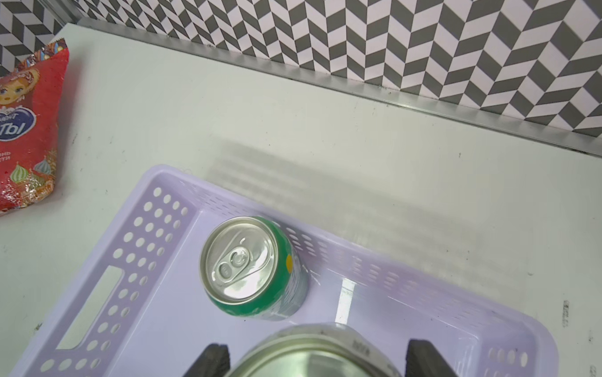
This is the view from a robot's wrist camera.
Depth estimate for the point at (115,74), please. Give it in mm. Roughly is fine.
462mm
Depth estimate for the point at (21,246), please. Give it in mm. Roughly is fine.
360mm
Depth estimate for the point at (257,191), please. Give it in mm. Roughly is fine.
347mm
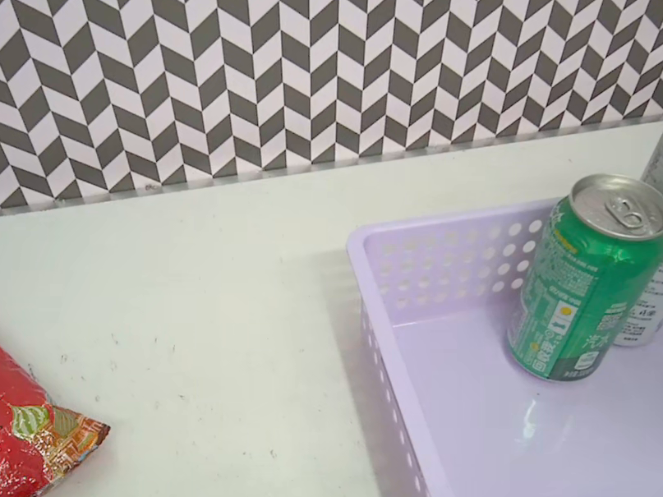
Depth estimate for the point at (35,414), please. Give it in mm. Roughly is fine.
303mm
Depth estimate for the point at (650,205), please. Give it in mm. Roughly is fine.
333mm
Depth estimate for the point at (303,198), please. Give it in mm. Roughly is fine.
529mm
